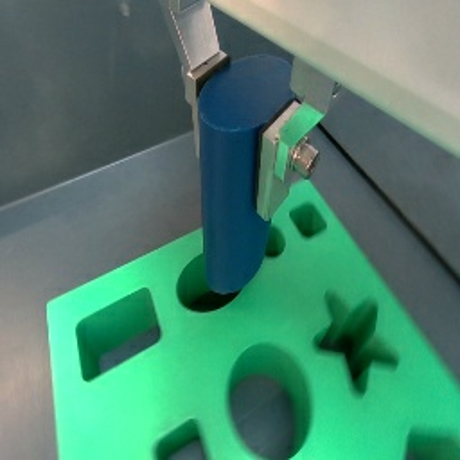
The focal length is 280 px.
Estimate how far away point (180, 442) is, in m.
0.185
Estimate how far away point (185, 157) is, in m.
0.348
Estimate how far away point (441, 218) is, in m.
0.280
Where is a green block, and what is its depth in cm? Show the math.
Location: (362, 381)
Edge pixels: (49, 321), (410, 321)
Size in the image = 410 - 49 = 361 px
Real size ≈ 25.2 cm
Distance = focal length * real size / size in the image = 280 * 25.2 / 361 = 19.5 cm
